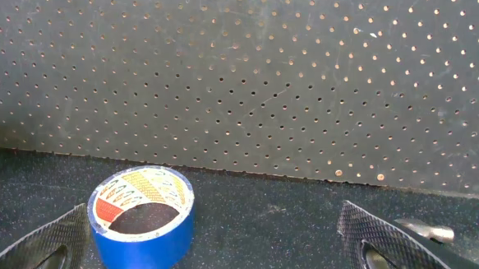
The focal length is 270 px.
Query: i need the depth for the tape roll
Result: It's 11.5 inches away.
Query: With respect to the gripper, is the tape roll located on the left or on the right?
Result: The answer is left.
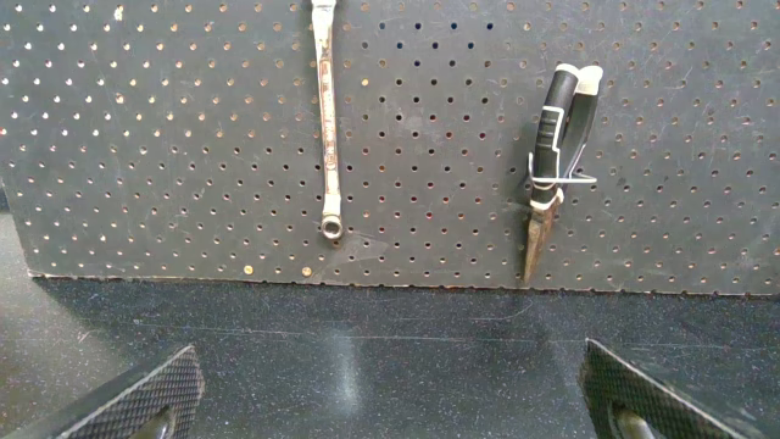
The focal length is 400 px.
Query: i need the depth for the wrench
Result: It's 12.3 inches away.
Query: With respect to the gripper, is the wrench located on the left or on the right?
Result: The answer is left.
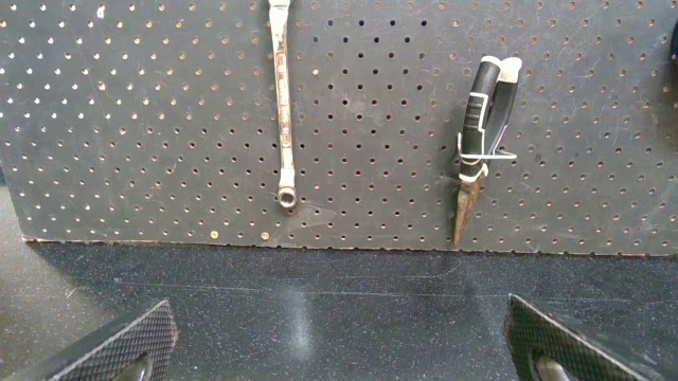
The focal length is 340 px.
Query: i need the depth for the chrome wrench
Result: It's 11.3 inches away.
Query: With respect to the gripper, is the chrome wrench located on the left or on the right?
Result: The answer is left.
